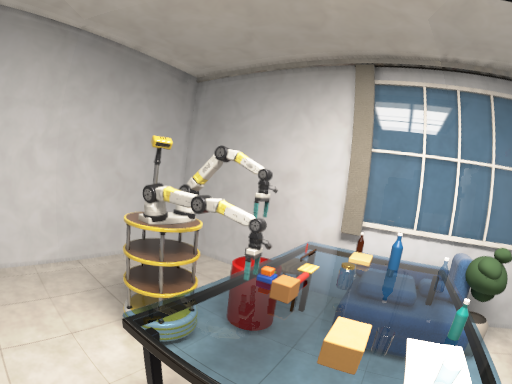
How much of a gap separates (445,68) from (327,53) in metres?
1.413

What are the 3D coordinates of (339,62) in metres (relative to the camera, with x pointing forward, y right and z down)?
(2.688, 1.006, -1.560)

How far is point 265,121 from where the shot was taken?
3.276m

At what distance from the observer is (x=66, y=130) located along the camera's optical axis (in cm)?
232.0

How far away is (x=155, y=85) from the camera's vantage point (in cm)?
328.6

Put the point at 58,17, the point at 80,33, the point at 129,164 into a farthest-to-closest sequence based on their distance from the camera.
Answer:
the point at 129,164 > the point at 80,33 > the point at 58,17

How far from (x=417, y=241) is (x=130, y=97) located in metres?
3.895

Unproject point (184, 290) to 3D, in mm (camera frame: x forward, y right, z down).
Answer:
(1628, -495, 682)

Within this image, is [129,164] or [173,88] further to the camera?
[173,88]

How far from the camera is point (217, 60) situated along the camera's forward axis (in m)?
3.215

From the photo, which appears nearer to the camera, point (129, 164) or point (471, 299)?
point (471, 299)

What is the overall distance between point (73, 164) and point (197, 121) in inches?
81.68

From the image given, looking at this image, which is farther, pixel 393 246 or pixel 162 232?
pixel 393 246

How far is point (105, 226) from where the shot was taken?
9.649 feet

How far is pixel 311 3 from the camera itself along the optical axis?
1.756 meters

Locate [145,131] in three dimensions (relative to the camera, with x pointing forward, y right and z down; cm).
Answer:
(329.9, -155.9, -85.3)

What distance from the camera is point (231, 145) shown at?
3.562 m

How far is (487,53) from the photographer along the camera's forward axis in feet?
5.027

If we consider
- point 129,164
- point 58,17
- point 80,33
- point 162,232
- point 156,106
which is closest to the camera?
point 162,232

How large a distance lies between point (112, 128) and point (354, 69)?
10.140 feet

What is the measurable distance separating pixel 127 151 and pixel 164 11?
1.865 metres

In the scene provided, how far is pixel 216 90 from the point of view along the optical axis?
3750 millimetres

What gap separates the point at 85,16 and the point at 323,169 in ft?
10.771
